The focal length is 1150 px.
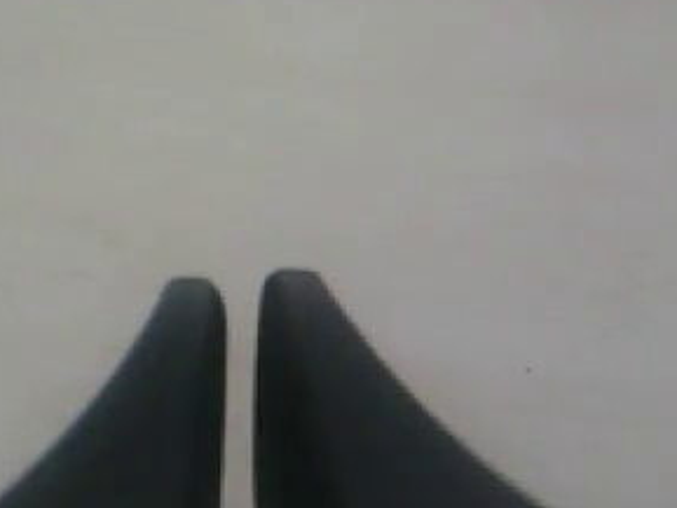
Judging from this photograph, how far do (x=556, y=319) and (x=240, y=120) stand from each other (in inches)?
6.10

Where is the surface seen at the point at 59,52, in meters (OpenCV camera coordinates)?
(-0.125, -0.089, 0.502)

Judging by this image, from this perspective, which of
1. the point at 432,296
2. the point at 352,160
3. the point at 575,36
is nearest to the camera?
the point at 432,296

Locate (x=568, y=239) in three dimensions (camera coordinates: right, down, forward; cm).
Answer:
(8.7, -0.6, 45.4)

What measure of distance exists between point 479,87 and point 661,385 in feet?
0.59

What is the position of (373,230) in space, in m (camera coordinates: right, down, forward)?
(0.013, -0.009, 0.439)

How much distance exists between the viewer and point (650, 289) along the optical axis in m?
0.44

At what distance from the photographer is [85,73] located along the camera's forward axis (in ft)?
1.61

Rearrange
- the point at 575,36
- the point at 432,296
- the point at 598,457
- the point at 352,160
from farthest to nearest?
the point at 575,36
the point at 352,160
the point at 432,296
the point at 598,457

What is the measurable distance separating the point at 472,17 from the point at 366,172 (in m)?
0.16

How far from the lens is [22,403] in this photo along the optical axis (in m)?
0.35

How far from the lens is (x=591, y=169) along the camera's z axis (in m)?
0.49

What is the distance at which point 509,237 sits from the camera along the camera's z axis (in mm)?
450

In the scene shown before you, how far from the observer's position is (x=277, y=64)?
524 mm

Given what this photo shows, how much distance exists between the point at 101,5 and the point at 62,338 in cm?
22.6

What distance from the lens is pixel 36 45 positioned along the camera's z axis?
505 mm

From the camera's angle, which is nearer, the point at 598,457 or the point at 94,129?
the point at 598,457

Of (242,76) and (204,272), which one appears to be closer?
(204,272)

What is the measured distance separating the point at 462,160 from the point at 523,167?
2.5 cm

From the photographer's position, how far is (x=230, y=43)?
0.53 m

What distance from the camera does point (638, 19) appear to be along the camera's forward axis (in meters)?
0.61

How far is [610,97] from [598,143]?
0.147ft

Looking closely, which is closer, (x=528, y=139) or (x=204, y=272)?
(x=204, y=272)
